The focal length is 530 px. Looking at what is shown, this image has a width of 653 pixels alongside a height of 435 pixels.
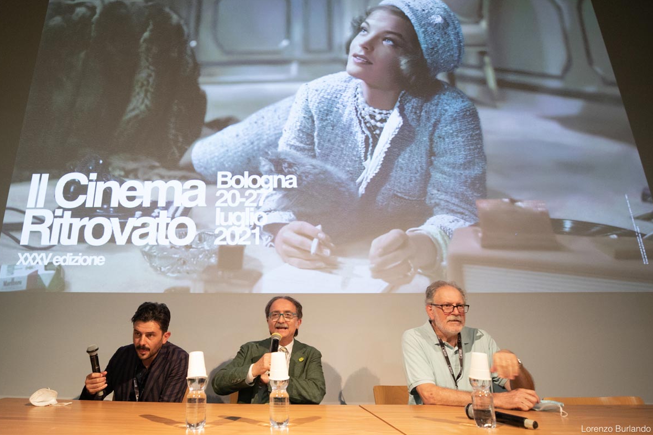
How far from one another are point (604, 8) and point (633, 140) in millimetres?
1120

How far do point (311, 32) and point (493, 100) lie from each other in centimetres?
143

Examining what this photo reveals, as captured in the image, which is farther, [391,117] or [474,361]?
[391,117]

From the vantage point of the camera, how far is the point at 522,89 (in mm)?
3807

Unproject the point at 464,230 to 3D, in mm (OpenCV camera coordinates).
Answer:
(909, 88, 3475)

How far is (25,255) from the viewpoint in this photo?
341cm

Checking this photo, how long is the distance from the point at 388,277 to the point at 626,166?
1.84m

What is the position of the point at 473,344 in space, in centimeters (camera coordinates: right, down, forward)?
(75, 65, 270)

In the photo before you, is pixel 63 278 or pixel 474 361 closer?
pixel 474 361

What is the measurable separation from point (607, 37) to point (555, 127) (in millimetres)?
924

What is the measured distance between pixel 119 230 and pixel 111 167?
46cm

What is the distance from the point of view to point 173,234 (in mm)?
3458

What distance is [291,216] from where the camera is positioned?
3492 mm

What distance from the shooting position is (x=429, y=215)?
350cm

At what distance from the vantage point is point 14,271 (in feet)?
11.2

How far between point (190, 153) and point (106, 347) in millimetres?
1391

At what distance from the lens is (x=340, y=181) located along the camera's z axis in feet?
11.6

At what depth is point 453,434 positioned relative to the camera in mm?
1514

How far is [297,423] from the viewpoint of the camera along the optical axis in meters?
1.76

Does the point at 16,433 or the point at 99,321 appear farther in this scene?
the point at 99,321

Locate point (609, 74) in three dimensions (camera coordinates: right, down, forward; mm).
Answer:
(2079, -1050, 3877)
